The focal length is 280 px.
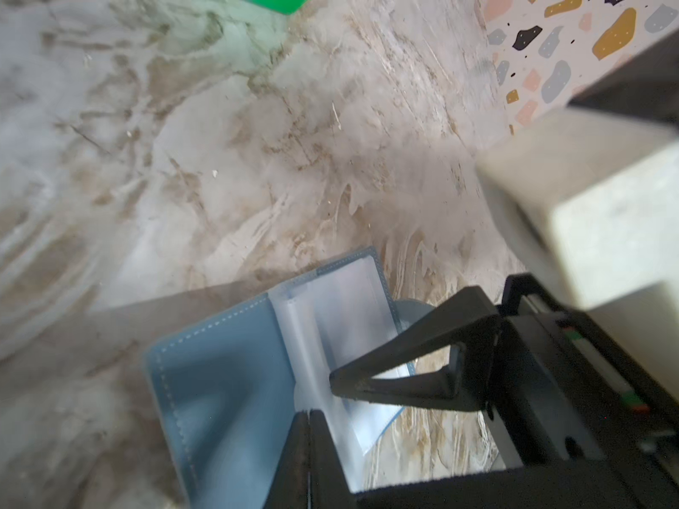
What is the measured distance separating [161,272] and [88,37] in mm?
91

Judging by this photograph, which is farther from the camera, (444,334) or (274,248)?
(274,248)

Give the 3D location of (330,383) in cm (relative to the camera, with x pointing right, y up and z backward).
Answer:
(-0.5, -5.9, -13.7)

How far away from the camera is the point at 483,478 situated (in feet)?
0.258

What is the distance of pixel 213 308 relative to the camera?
4.76 inches

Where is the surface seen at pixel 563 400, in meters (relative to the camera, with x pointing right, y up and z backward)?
(0.068, -0.042, -0.094)

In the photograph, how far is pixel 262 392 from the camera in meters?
0.118

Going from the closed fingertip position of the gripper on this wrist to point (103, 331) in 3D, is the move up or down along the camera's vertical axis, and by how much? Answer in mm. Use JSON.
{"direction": "up", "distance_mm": 28}

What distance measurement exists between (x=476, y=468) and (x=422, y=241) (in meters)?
0.193

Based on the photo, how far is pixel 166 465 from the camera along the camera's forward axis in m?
0.098

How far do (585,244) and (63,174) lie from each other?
149 mm

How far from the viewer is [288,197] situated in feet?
0.537

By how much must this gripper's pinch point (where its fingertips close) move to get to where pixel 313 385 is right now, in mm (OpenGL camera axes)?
(-2, -3, -38)

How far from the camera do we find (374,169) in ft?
0.761

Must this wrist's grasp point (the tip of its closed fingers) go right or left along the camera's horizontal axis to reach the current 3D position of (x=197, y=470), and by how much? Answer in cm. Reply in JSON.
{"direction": "left", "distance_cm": 4.0}

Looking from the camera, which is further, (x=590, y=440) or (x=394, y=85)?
(x=394, y=85)

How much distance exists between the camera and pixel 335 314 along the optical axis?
0.158 meters

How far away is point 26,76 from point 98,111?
0.068 feet

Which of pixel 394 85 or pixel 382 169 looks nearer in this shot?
pixel 382 169

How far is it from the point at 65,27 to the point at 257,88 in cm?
8.4

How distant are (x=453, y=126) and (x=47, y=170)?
382 mm

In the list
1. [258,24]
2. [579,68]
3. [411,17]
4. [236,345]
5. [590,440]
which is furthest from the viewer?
[579,68]

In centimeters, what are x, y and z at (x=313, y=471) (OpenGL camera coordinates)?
(-0.6, -4.9, -6.7)

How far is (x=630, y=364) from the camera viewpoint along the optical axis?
0.339ft

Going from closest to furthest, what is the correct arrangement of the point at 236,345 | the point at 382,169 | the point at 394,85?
the point at 236,345, the point at 382,169, the point at 394,85

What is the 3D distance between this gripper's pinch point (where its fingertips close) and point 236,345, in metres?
0.042

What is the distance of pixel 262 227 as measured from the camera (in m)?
0.147
